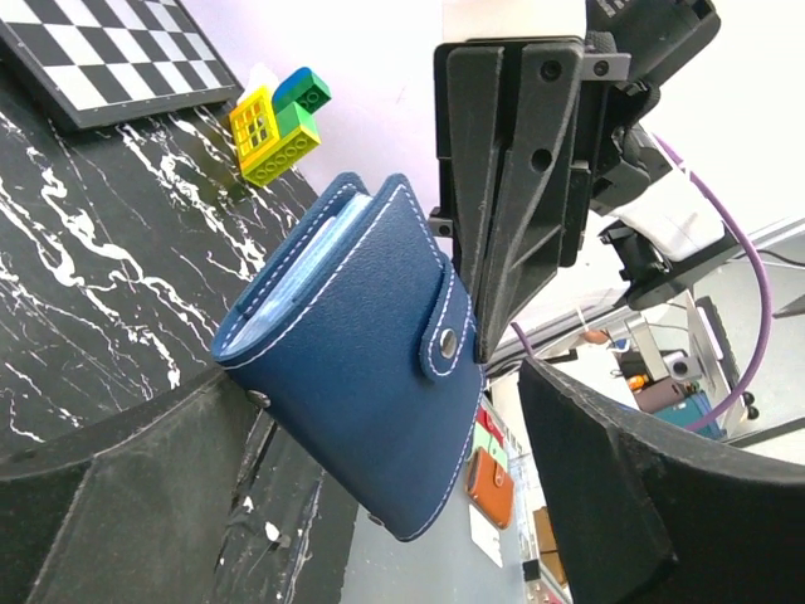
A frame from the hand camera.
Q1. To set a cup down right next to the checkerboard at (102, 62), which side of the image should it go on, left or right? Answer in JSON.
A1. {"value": "left"}

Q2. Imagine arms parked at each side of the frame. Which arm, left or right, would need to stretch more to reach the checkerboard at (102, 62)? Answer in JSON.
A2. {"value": "right"}

